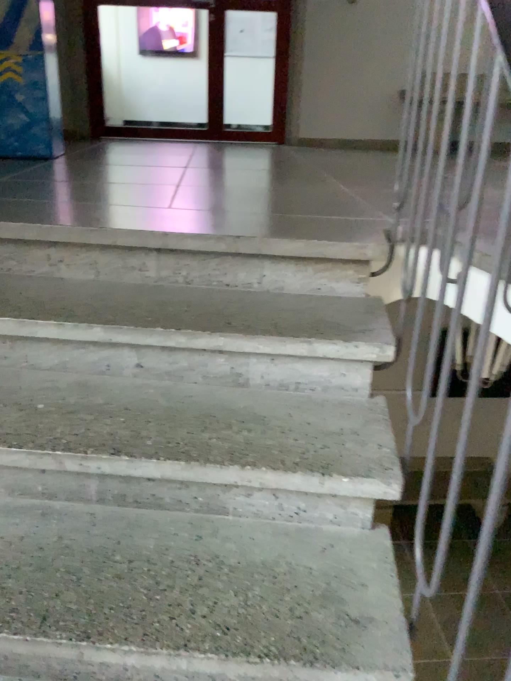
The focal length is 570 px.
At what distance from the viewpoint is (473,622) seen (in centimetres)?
74

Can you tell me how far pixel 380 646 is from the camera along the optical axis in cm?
96

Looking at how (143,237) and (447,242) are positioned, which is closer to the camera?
(447,242)

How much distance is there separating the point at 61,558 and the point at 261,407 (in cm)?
54

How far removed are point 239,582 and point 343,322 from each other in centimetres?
69

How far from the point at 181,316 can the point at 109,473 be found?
47 centimetres

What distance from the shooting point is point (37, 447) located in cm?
121

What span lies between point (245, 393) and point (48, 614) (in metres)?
0.64

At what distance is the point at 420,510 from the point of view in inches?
38.4

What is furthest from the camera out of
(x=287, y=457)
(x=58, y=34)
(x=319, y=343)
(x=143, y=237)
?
(x=58, y=34)

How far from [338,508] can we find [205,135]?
4.32m

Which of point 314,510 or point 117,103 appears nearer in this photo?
point 314,510

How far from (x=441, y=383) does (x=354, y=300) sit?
62 centimetres

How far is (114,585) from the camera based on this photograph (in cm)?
106

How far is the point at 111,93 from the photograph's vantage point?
482 cm

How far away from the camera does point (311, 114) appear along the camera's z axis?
4855mm

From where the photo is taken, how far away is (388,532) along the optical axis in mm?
1212

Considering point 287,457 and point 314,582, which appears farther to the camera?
point 287,457

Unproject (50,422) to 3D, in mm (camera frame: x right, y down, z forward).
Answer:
(-458, 202, 1277)

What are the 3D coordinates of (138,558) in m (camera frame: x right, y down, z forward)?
(-0.23, 0.45, 1.12)

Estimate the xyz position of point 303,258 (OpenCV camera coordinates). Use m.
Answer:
(0.14, -0.21, 1.60)

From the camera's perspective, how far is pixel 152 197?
2188 mm

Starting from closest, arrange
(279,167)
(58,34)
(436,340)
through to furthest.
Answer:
1. (436,340)
2. (279,167)
3. (58,34)
